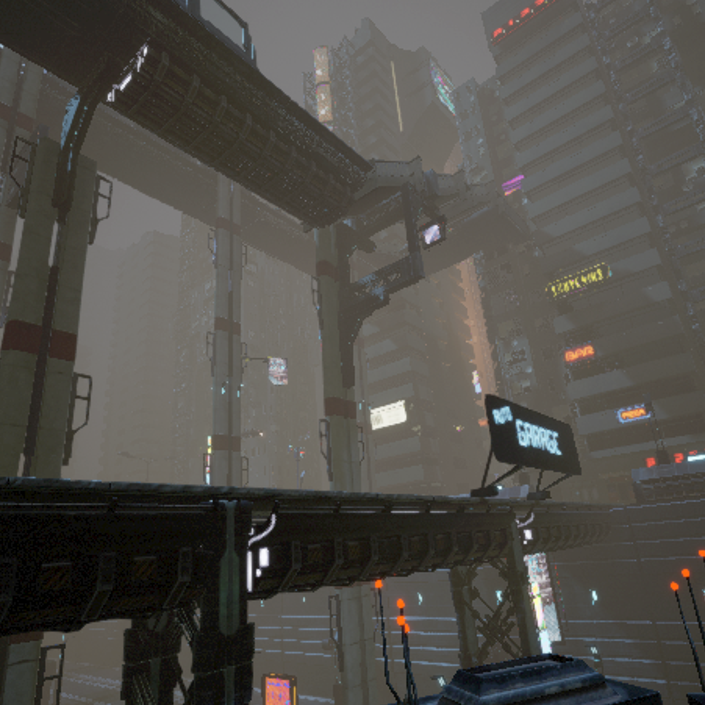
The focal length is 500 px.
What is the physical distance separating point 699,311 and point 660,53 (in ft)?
83.1

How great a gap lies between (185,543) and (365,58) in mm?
79706

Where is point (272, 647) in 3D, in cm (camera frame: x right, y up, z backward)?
(-703, -2623, -4348)

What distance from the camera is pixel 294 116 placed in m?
23.6

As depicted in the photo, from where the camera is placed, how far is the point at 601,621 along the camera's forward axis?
91.2 feet

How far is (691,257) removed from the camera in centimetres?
4067

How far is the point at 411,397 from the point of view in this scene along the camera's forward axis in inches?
2165

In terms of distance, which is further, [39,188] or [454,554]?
[39,188]

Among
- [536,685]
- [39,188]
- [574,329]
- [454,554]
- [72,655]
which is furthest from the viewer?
[72,655]

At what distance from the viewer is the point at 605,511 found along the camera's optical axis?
27944 millimetres

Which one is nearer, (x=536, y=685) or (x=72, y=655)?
(x=536, y=685)

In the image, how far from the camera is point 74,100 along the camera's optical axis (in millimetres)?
20614

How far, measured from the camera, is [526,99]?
51.5 m

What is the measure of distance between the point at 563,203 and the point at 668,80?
1283 centimetres

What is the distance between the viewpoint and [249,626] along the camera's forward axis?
9.64 meters

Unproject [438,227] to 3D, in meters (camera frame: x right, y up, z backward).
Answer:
(4.89, 7.03, -28.47)

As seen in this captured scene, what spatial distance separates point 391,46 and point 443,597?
7655 centimetres

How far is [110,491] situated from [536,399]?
1656 inches

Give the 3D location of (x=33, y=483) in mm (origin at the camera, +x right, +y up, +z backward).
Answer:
(-4111, -1704, -6487)

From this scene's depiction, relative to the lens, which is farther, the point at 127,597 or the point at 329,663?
the point at 329,663

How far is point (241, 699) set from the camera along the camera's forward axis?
29.8 feet

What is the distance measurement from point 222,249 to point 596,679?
39351mm

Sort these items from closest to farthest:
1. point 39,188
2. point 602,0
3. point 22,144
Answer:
1. point 39,188
2. point 22,144
3. point 602,0
